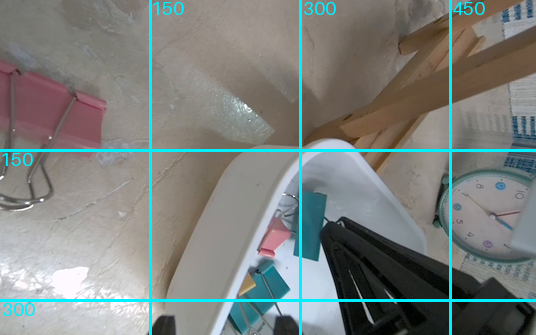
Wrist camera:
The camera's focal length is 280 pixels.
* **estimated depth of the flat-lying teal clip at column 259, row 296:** 0.211 m
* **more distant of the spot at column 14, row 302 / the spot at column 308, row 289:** the spot at column 308, row 289
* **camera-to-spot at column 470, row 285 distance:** 0.164 m
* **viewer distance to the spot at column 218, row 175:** 0.184 m
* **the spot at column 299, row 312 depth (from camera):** 0.281 m
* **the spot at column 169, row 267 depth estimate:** 0.172 m
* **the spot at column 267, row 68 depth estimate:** 0.196 m
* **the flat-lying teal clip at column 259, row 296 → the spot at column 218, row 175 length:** 0.095 m
